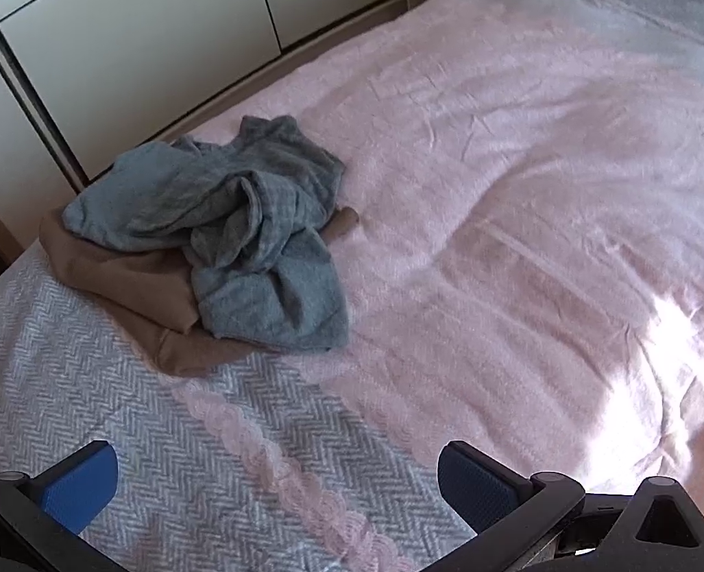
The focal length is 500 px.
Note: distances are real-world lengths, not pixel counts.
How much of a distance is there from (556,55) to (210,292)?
714mm

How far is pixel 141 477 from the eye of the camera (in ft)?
1.330

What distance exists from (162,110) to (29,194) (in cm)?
52.6

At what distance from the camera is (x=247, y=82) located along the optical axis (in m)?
1.761

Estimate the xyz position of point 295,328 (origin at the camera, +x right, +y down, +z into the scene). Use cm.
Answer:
(-5.1, 3.9, 46.6)

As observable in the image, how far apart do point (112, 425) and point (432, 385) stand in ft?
0.992

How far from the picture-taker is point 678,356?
1.441 ft

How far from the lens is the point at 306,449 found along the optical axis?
0.414 m

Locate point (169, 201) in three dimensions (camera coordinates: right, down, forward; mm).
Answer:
(-217, -105, 588)

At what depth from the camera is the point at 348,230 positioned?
58.6 centimetres

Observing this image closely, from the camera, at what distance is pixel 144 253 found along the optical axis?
0.558 m

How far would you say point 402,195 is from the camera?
605 mm

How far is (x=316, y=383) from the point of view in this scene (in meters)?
0.459

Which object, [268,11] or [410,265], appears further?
[268,11]

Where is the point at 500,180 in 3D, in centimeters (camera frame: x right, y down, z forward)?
(18.7, -13.2, 61.4)

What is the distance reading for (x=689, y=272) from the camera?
1.620ft

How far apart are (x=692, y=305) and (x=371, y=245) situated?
37.1 centimetres

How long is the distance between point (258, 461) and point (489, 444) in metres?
0.194

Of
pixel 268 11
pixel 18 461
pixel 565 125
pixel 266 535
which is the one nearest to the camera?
pixel 266 535

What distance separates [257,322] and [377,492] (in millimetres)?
190

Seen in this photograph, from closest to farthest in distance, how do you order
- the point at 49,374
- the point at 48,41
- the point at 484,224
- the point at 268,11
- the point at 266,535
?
the point at 266,535, the point at 49,374, the point at 484,224, the point at 48,41, the point at 268,11

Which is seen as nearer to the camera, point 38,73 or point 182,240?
point 182,240

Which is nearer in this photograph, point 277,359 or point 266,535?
point 266,535
